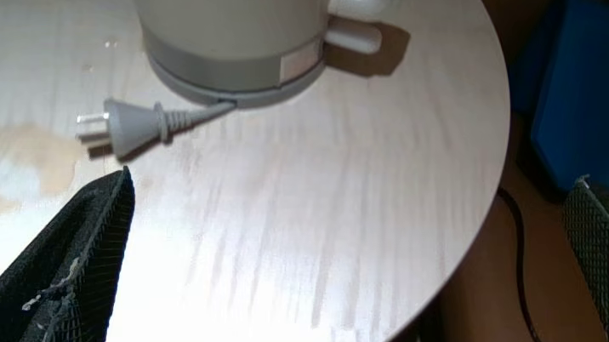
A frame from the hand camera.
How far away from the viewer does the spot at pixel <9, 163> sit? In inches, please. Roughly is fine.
14 in.
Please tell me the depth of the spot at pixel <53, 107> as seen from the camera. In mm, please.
394 mm.
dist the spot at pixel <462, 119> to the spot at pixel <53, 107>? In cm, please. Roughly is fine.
29 cm.
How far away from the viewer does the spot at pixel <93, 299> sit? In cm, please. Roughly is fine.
9 cm.
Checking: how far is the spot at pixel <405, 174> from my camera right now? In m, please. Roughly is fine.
0.37 m.
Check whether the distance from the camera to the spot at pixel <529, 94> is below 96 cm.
Yep.
